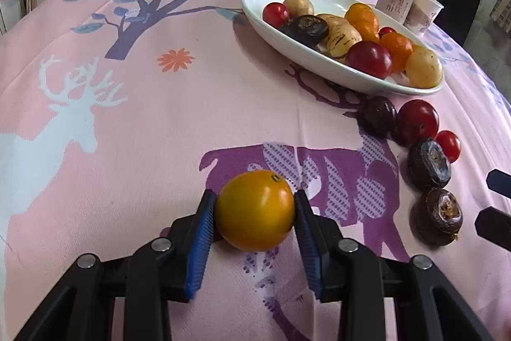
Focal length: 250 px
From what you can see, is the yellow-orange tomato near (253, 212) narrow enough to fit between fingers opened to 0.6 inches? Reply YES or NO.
NO
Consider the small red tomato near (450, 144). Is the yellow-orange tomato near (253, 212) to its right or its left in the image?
left
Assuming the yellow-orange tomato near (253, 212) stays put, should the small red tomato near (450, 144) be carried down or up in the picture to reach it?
down
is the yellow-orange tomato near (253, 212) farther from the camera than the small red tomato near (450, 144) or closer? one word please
closer
